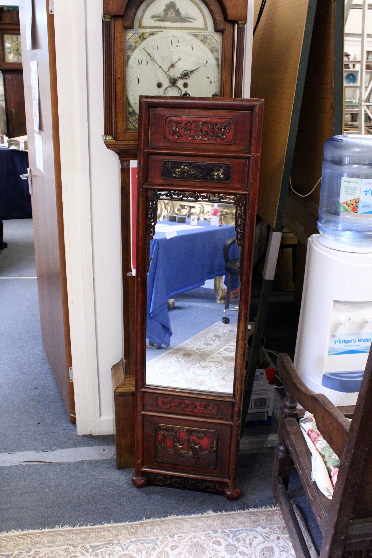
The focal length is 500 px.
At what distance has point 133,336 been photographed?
208cm

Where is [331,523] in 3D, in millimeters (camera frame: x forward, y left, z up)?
(1343, -394, -661)

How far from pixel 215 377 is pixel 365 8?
2926 millimetres

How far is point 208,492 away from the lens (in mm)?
2012

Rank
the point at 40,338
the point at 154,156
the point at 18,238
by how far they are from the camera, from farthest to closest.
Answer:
the point at 18,238 → the point at 40,338 → the point at 154,156

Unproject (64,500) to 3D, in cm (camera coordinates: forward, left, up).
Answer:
(197, 48, -88)

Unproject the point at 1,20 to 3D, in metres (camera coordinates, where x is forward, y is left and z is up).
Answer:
(7.06, 2.62, 3.68)

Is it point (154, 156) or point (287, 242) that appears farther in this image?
point (287, 242)

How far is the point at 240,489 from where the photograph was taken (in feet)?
6.58

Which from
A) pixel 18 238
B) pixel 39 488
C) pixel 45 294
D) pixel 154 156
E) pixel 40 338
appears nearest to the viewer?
pixel 154 156

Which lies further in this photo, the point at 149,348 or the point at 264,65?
the point at 264,65

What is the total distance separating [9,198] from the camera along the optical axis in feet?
20.0

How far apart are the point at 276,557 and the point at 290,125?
1.57m

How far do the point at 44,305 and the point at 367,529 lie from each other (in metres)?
2.08

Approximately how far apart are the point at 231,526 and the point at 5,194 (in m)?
5.23

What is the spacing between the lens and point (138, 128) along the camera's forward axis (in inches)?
65.0

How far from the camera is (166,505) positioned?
6.40 ft

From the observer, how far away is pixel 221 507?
1.95m

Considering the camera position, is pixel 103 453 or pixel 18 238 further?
pixel 18 238

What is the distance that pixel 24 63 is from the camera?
2.64 m

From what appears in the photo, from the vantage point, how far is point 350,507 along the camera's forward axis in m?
1.31

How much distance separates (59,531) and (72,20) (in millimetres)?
1882

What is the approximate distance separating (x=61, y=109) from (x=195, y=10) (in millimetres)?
628
